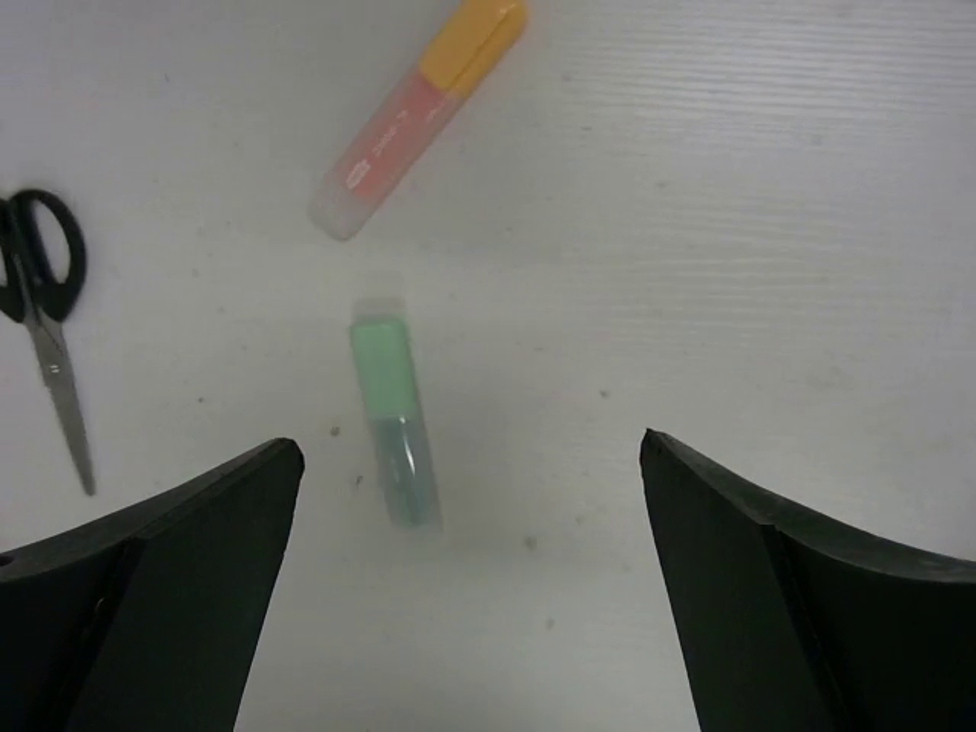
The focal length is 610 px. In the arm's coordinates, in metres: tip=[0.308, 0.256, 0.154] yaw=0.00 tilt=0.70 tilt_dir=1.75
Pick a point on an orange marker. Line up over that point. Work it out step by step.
Orange marker: at (482, 29)
Spot straight below the gripper: (524, 358)
Offset right in the image: about -0.014 m
Offset up in the image: about 0.134 m
Image right, in the arm's axes = (cos(yaw), sin(yaw)) = (cos(0.00), sin(0.00)) = (1.000, 0.000)
Image up, in the arm's axes = (-sin(yaw), cos(yaw)) = (0.000, 1.000)
Move = offset right * image right + offset up * image up = -0.014 * (1.000, 0.000) + 0.134 * (0.000, 1.000) = (-0.014, 0.134) m
Goal = tip + move = (0.308, 0.256) + (-0.014, 0.134) = (0.294, 0.390) m
Distance to move = sqrt((-0.014)^2 + 0.134^2) = 0.135 m
Lined up already (within 0.02 m)? 0.135 >= 0.02, so no
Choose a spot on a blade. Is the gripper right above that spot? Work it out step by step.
Blade: at (46, 331)
Spot straight below the gripper: (524, 358)
Offset right in the image: about -0.246 m
Offset up in the image: about 0.013 m
Image right, in the arm's axes = (cos(yaw), sin(yaw)) = (cos(0.00), sin(0.00)) = (1.000, 0.000)
Image up, in the arm's axes = (-sin(yaw), cos(yaw)) = (0.000, 1.000)
Move = offset right * image right + offset up * image up = -0.246 * (1.000, 0.000) + 0.013 * (0.000, 1.000) = (-0.246, 0.013) m
Goal = tip + move = (0.308, 0.256) + (-0.246, 0.013) = (0.062, 0.269) m
Distance to move = sqrt((-0.246)^2 + 0.013^2) = 0.246 m
Lined up (within 0.02 m)? 0.246 >= 0.02, so no
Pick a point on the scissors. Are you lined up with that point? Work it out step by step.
Scissors: at (38, 301)
Spot straight below the gripper: (524, 358)
Offset right in the image: about -0.244 m
Offset up in the image: about 0.029 m
Image right, in the arm's axes = (cos(yaw), sin(yaw)) = (cos(0.00), sin(0.00)) = (1.000, 0.000)
Image up, in the arm's axes = (-sin(yaw), cos(yaw)) = (0.000, 1.000)
Move = offset right * image right + offset up * image up = -0.244 * (1.000, 0.000) + 0.029 * (0.000, 1.000) = (-0.244, 0.029) m
Goal = tip + move = (0.308, 0.256) + (-0.244, 0.029) = (0.064, 0.285) m
Distance to move = sqrt((-0.244)^2 + 0.029^2) = 0.246 m
Lined up (within 0.02 m)? 0.246 >= 0.02, so no
